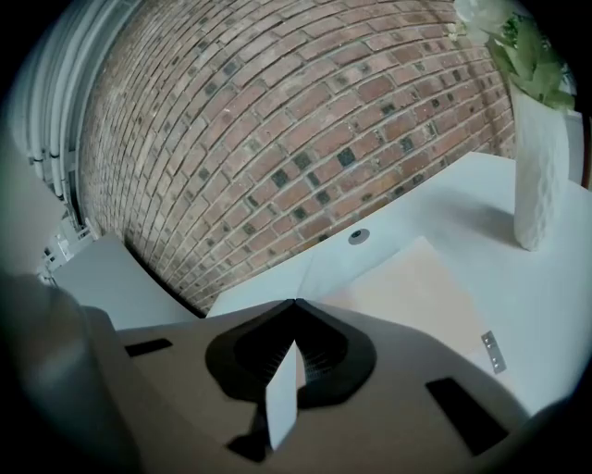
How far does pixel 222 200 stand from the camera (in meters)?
0.423

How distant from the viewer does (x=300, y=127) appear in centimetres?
31.0

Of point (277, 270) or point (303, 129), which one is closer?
point (303, 129)

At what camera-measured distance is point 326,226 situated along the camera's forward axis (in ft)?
1.433

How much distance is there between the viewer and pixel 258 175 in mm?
379

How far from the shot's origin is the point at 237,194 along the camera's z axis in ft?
1.348

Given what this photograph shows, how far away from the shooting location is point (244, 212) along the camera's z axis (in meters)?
0.437

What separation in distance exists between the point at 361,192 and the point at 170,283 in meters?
1.187

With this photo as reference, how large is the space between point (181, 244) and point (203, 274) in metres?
0.183

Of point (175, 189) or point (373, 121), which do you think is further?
point (175, 189)

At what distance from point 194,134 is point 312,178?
39.3cm

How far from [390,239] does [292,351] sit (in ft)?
0.973

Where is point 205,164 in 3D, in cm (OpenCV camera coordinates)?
(-28.5, -21.2, 36.9)

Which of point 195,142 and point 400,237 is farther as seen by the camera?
point 195,142

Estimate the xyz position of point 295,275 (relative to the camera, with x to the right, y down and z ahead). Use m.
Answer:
(-0.003, 0.127, 0.396)

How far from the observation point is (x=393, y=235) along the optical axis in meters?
0.271

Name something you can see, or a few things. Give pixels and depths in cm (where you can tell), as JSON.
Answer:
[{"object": "folder", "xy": [421, 288], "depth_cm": 15.3}, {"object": "sheet", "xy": [282, 398]}]

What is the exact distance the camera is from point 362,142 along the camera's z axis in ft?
1.021
